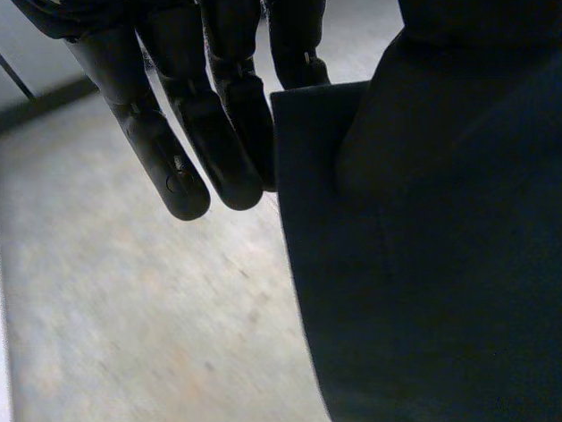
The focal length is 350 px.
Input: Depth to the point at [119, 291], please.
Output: 67.6 centimetres.
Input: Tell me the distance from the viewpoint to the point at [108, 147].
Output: 97.5 centimetres.
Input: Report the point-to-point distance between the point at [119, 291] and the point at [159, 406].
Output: 24.2 centimetres.
